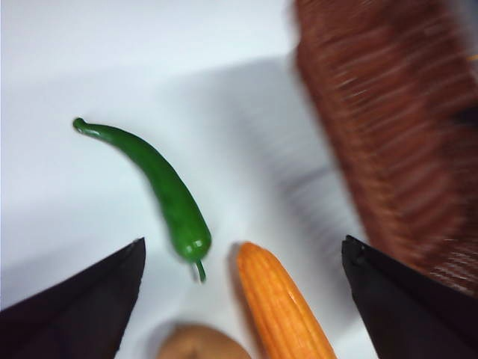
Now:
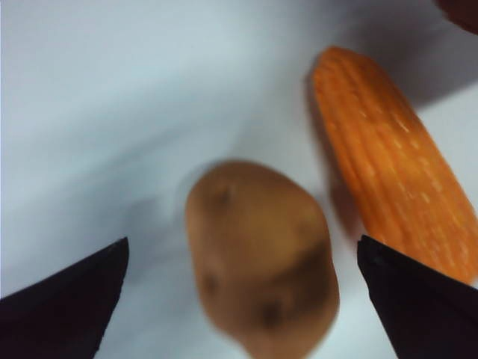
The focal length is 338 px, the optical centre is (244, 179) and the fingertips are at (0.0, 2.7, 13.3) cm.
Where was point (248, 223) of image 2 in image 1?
out of view
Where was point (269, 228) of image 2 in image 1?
out of view
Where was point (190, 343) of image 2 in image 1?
out of view
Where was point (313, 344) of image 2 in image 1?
out of view
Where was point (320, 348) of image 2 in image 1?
out of view
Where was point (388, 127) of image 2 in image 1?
[285, 299]
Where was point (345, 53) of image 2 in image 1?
[258, 248]
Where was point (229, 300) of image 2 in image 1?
out of view
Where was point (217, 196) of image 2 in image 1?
[188, 354]
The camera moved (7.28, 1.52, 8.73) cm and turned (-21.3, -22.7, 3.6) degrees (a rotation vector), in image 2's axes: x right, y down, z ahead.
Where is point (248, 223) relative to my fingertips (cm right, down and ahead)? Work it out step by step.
Match in image 1: out of view, so can't triangulate
Estimated depth ≈ 14.1 cm
Right of the camera = (x − centre x) × depth ÷ focal length = (248 − 244) × 14.1 ÷ 338 = 0.2 cm
Down from the camera = (y − centre y) × depth ÷ focal length = (223 − 179) × 14.1 ÷ 338 = 1.8 cm
Offset = (right, down, depth) − fingertips = (0.2, 1.8, 14.1) − (0.0, 2.7, 13.3) = (0.2, -0.9, 0.8) cm
Between the fingers? maybe
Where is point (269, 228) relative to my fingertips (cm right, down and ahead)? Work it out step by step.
Match in image 1: out of view, so can't triangulate
Estimated depth ≈ 14.0 cm
Right of the camera = (x − centre x) × depth ÷ focal length = (269 − 244) × 14.0 ÷ 338 = 1.0 cm
Down from the camera = (y − centre y) × depth ÷ focal length = (228 − 179) × 14.0 ÷ 338 = 2.0 cm
Offset = (right, down, depth) − fingertips = (1.0, 2.0, 14.0) − (0.0, 2.7, 13.3) = (1.0, -0.7, 0.7) cm
Between the fingers? maybe
